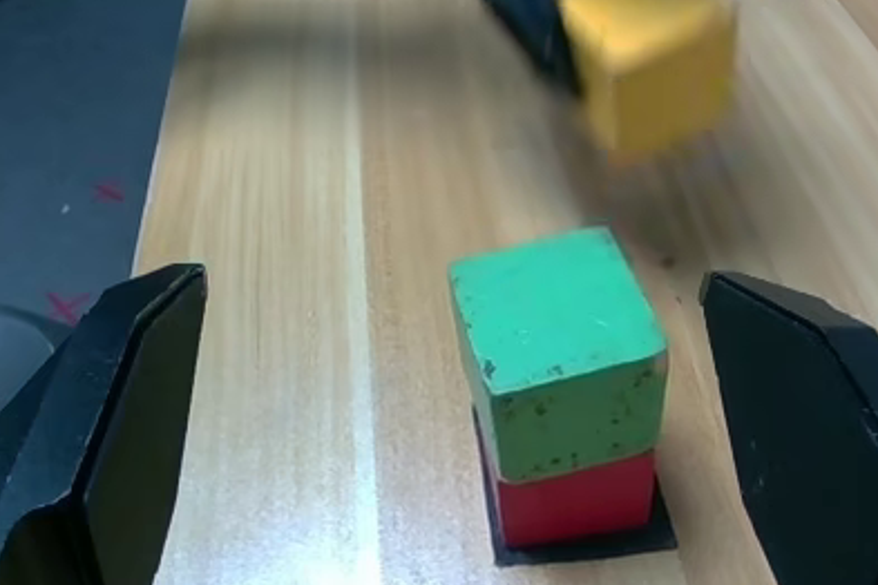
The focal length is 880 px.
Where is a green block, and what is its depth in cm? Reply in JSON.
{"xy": [559, 333], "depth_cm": 19.5}
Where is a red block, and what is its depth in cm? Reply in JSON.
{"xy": [584, 503], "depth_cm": 22.7}
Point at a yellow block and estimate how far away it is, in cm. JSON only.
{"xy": [649, 23], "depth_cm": 25.0}
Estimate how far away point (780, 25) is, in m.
0.387
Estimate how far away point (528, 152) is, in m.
0.358
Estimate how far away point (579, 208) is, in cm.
33.0
